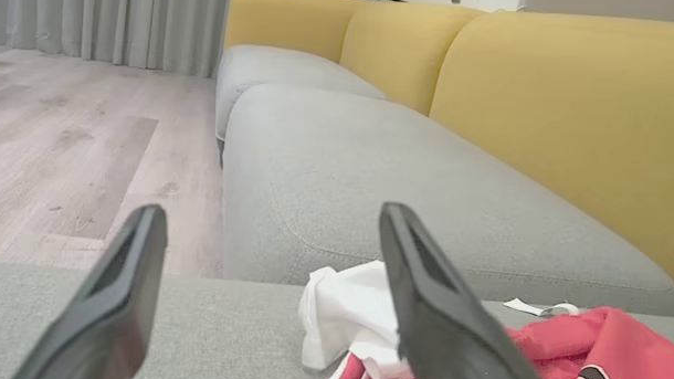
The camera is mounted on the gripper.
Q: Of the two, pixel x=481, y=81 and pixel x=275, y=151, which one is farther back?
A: Pixel x=481, y=81
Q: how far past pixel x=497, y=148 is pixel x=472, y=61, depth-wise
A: About 20 cm
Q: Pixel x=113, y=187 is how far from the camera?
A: About 146 cm
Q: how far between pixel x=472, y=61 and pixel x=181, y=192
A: About 89 cm
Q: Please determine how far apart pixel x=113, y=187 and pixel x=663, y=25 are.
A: About 131 cm
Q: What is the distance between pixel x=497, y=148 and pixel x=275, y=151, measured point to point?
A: About 61 cm
